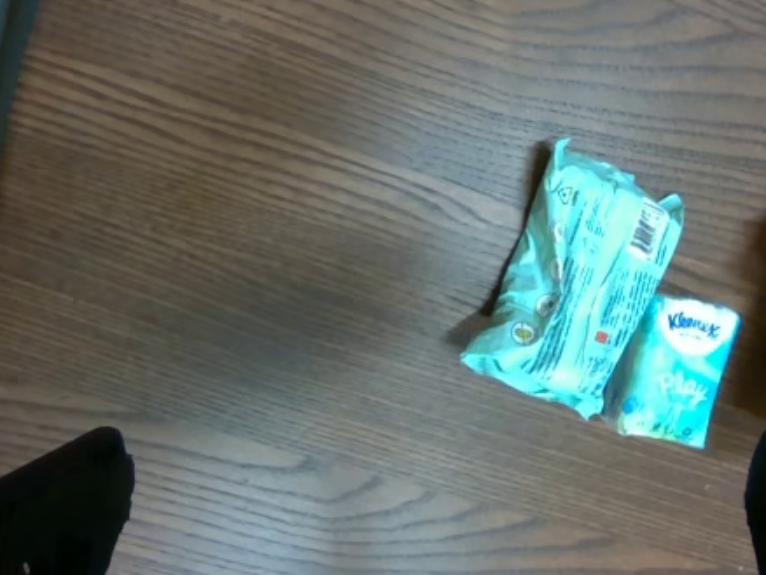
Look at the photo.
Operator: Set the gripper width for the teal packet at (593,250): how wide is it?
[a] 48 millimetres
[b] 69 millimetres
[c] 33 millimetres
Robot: b
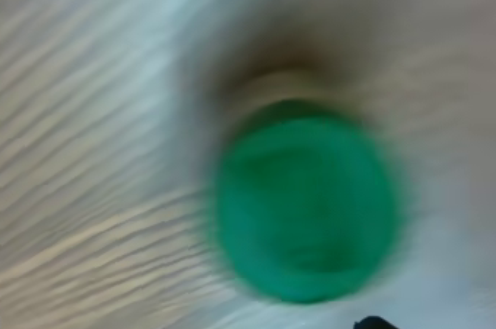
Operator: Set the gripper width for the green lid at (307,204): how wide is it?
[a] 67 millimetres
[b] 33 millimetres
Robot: a
